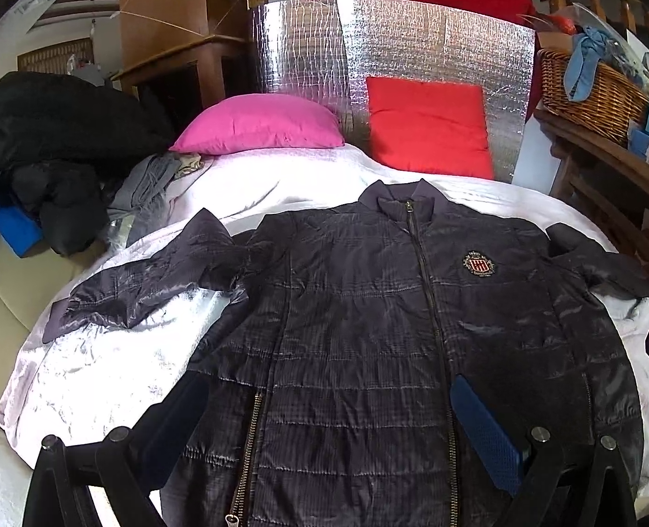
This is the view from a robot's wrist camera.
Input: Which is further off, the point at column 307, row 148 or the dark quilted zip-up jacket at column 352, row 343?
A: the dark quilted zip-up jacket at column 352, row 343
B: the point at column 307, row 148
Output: B
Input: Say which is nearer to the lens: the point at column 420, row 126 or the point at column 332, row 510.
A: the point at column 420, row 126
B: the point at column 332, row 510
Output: B
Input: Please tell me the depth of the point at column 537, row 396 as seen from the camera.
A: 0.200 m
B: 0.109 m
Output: A
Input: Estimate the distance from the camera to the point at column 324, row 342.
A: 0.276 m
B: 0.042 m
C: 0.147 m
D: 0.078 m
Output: A
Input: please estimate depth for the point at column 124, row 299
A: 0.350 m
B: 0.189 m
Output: A
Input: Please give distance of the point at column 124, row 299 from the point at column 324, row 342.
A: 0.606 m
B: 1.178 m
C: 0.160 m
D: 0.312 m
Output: D
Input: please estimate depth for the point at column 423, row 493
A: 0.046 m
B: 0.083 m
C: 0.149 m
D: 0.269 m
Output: C
